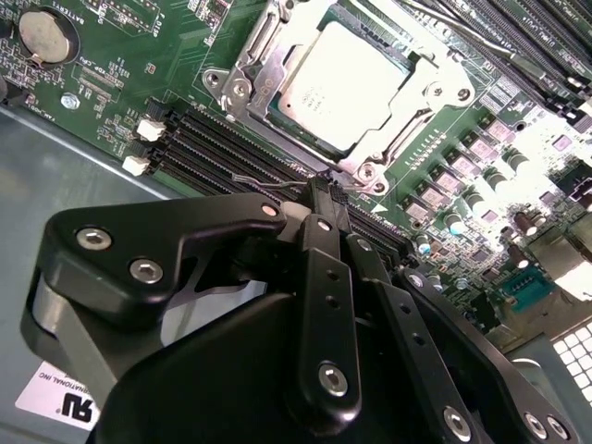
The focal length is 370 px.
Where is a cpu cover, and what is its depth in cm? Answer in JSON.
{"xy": [252, 57], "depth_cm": 14.9}
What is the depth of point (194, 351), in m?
0.07
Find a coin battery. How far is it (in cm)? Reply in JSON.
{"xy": [46, 35], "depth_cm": 14.9}
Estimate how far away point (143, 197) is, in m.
0.18
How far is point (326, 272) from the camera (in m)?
0.09
